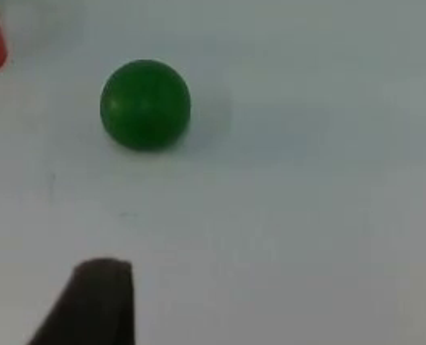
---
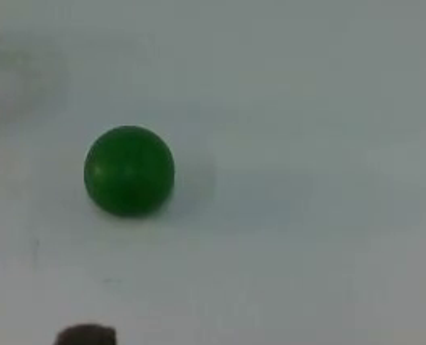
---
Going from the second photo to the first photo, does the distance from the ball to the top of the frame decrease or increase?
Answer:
decrease
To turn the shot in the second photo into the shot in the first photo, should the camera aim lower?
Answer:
yes
